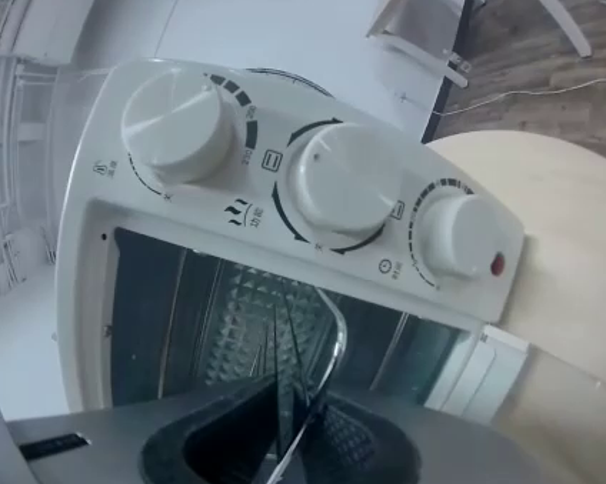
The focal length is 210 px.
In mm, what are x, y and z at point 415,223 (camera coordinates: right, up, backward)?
(52, 10, -96)

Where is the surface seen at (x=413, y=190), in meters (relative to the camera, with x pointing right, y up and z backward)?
(0.051, 0.025, -0.095)

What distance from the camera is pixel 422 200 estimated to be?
96mm

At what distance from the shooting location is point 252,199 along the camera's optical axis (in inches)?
3.24

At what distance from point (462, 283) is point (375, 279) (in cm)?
5.7

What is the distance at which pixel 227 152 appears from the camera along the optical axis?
0.078 metres

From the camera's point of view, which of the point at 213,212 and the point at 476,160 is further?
the point at 476,160

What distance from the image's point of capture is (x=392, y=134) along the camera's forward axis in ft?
0.304

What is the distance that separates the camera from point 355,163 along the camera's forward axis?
76 millimetres

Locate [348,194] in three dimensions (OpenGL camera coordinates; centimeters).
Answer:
(1.6, 1.7, -7.6)

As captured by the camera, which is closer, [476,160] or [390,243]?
[390,243]

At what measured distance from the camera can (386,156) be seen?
0.078 metres

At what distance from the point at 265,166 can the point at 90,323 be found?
11.9cm

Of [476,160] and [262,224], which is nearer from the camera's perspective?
[262,224]

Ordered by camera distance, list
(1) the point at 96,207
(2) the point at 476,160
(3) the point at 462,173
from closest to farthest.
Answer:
(1) the point at 96,207, (3) the point at 462,173, (2) the point at 476,160

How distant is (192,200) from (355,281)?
79 mm

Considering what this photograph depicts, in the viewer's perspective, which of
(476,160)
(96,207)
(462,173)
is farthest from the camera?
(476,160)

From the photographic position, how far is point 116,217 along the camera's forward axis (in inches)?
3.13

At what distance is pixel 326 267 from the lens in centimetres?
9.3

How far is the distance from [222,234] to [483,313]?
157 millimetres

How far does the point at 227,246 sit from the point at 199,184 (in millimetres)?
28

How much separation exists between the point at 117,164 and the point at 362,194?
99 millimetres

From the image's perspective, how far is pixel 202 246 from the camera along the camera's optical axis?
98mm
